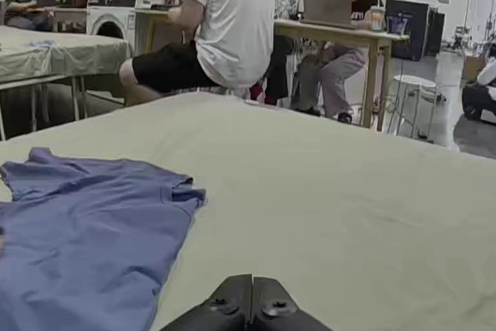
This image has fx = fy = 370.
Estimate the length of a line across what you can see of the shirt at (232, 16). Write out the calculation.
Actual size ≈ 35.7 cm
Edges: (200, 26), (274, 4)
Apparent size = sqrt((274 - 200)^2 + (26 - 4)^2) = 77 px
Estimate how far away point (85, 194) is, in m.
0.570
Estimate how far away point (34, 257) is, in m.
0.398
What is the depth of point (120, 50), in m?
1.983
